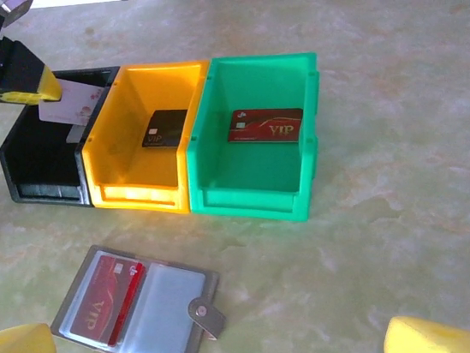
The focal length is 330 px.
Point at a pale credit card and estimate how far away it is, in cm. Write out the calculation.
Position in the image: (74, 109)
Opposite edges: (65, 123), (73, 82)
Apparent size = √((73 - 65)² + (123 - 82)²) = 42 px
Actual size ≈ 5.3 cm
Depth = focal length × actual size / apparent size = 330 × 5.3 / 42 = 41.6 cm
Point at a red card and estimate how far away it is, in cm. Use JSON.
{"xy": [274, 124], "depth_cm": 41.5}
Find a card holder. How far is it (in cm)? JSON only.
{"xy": [145, 312], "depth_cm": 33.4}
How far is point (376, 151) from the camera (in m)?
0.38
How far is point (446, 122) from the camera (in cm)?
37.4
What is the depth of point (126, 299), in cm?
34.5
